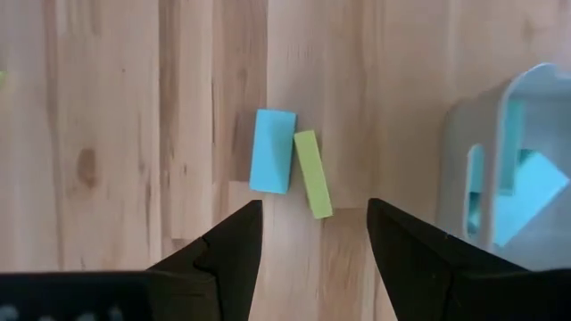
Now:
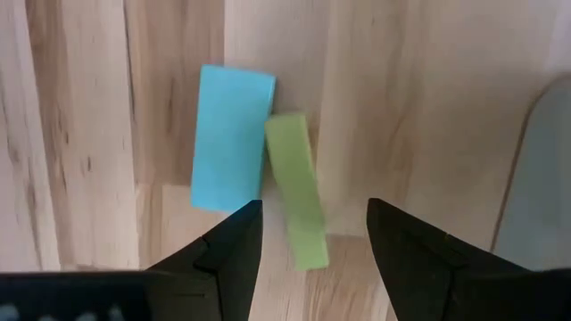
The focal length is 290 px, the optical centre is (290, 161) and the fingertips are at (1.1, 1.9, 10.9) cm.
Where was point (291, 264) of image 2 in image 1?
[310, 216]
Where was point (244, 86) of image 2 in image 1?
[280, 118]
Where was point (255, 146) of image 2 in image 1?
[286, 153]
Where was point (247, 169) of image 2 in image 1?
[281, 168]
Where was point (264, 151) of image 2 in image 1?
[292, 153]
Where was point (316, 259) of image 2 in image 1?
[325, 212]
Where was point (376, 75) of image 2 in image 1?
[352, 108]
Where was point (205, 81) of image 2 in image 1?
[258, 118]
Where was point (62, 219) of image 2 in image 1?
[165, 206]
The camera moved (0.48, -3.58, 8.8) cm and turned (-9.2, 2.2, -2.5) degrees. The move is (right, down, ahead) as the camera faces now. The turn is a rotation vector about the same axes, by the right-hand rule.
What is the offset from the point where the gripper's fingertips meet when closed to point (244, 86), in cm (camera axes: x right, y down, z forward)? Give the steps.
Match in image 1: (280, 118)
Lens distortion: small
Corrected for the turn = (280, 118) rotated by (9.2, -2.2, 2.5) degrees = (271, 68)
Disparity in x = 271 - 244 = 27 px
Pixels from centre = 271 - 290 = -19 px
Depth = (focal length * move right - pixels from centre * move ahead) / disparity = (290 * 0.48 - (-19) * 8.8) / 27 = (139.2 - (-167.2)) / 27 = 306.4 / 27 = 11.3 cm
Right of the camera = (x - centre x) * depth / focal length = (244 - 290) * 11.3 / 290 = -1.8 cm
Down from the camera = (y - centre y) * depth / focal length = (86 - 161) * 11.3 / 290 = -2.9 cm
Offset = (right, down, depth) - fingertips = (-1.8, -2.9, 11.3) - (1.1, 1.9, 10.9) = (-2.9, -4.8, 0.4) cm
If I closed now, would that point be between the fingertips? no
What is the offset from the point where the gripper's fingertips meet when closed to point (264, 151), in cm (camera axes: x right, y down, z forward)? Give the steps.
Match in image 1: (292, 153)
Lens distortion: small
Corrected for the turn = (292, 153) rotated by (9.2, -2.2, 2.5) degrees = (282, 106)
Disparity in y = 106 - 151 = -45 px
Pixels from centre = 106 - 161 = -55 px
Depth = (focal length * move down - pixels from centre * move ahead) / disparity = (290 * (-3.58) - (-55) * 8.8) / (-45) = (-1038.2 - (-484)) / (-45) = -554.2 / (-45) = 12.3 cm
Right of the camera = (x - centre x) * depth / focal length = (264 - 290) * 12.3 / 290 = -1.1 cm
Down from the camera = (y - centre y) * depth / focal length = (151 - 161) * 12.3 / 290 = -0.4 cm
Offset = (right, down, depth) - fingertips = (-1.1, -0.4, 12.3) - (1.1, 1.9, 10.9) = (-2.2, -2.3, 1.4) cm
If I closed now, would that point be between the fingertips? no
